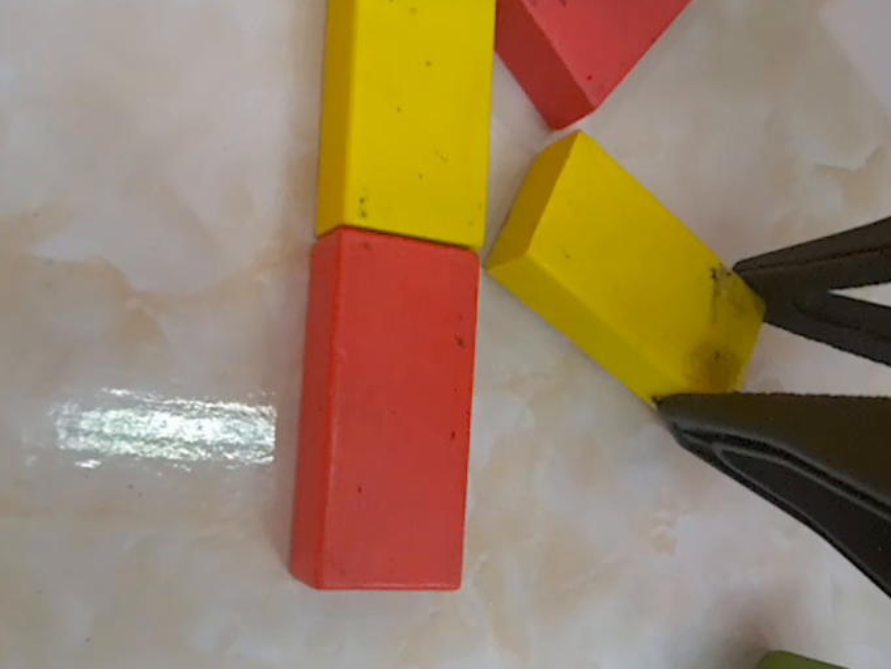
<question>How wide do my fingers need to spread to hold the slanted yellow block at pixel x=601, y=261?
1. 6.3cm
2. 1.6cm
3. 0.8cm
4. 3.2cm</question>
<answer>4</answer>
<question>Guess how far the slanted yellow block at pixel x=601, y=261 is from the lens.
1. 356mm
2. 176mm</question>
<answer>2</answer>
